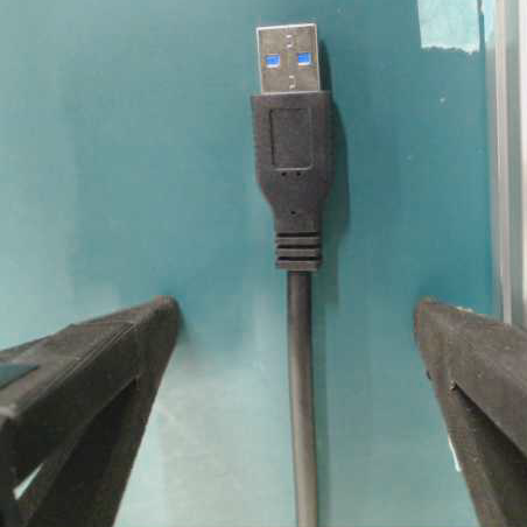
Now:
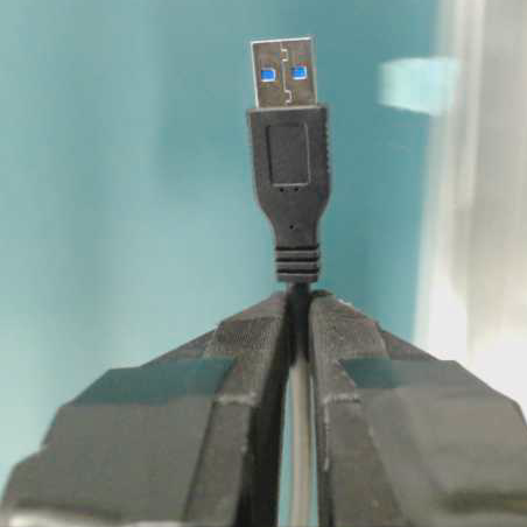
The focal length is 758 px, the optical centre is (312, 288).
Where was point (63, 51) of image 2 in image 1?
[16, 17]
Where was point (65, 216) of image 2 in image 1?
[44, 228]
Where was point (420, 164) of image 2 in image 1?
[493, 121]
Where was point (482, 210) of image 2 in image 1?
out of view
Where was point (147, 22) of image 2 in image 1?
out of view
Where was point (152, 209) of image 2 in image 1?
[149, 210]
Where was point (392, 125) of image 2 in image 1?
[451, 71]
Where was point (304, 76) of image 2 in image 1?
moved
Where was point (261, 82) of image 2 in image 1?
moved
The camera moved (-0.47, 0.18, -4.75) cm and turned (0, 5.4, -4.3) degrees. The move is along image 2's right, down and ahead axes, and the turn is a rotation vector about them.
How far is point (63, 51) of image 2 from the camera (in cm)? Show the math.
Same point in image 1: (16, 17)
Lens distortion: small
Corrected for the turn = (16, 17) rotated by (0, -5.4, 4.3) degrees = (-47, -19)
Disparity in x = -47 − 63 = -110 px
Pixels from centre = -47 − 312 = -359 px
Depth = (focal length × move right − pixels from centre × move ahead) ÷ disparity = (758 × (-0.47) − (-359) × (-4.75)) ÷ (-110) = (-356.26 − 1705.25) ÷ (-110) = -2061.51 ÷ (-110) = 18.7 cm
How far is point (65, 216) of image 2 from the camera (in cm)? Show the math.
Same point in image 1: (44, 228)
Lens distortion: small
Corrected for the turn = (44, 228) rotated by (0, -5.4, 4.3) degrees = (-34, 202)
Disparity in x = -34 − 65 = -99 px
Pixels from centre = -34 − 312 = -346 px
Depth = (focal length × move right − pixels from centre × move ahead) ÷ disparity = (758 × (-0.47) − (-346) × (-4.75)) ÷ (-99) = (-356.26 − 1643.5) ÷ (-99) = -1999.76 ÷ (-99) = 20.2 cm
